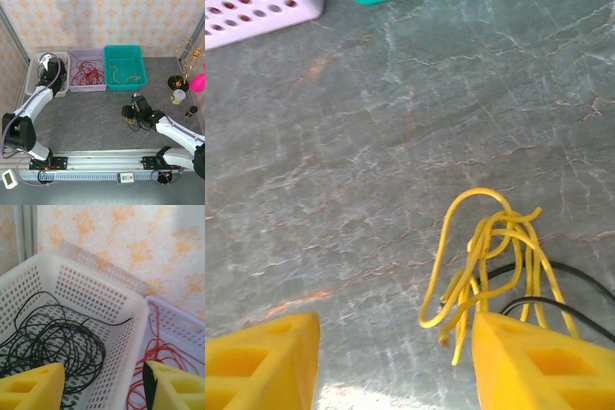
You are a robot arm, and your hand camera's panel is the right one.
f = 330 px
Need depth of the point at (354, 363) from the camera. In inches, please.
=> 7.9 inches
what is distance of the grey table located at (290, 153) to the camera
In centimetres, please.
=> 24.5 centimetres
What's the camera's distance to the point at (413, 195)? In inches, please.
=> 8.1 inches
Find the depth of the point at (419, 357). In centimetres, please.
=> 18.8 centimetres
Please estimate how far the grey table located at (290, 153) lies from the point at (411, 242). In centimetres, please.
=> 11.7 centimetres
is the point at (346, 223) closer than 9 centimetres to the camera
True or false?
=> False
